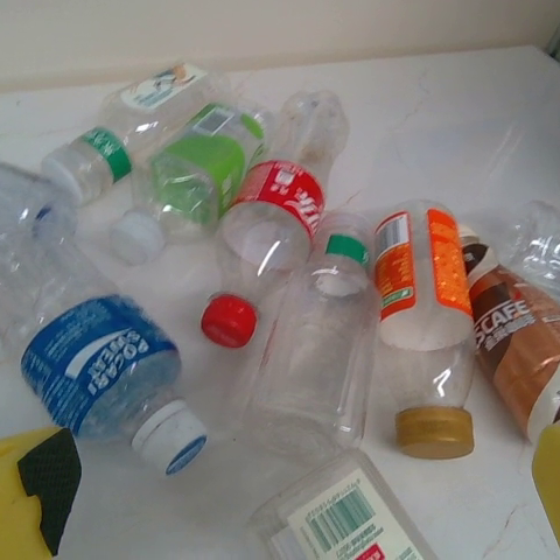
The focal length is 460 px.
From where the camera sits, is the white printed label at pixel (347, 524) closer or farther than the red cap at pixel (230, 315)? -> Closer
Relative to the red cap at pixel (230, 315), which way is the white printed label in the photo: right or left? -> Right
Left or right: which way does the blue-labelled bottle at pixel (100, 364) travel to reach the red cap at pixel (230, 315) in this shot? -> Right
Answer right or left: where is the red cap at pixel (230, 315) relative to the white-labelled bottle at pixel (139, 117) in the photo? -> Right
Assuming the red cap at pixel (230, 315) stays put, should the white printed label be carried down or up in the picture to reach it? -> Up
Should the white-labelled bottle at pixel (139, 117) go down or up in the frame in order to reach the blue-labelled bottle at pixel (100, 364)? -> Down
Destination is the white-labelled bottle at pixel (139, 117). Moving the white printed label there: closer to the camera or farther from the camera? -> Farther
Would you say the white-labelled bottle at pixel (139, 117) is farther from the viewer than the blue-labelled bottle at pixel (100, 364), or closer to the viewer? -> Farther
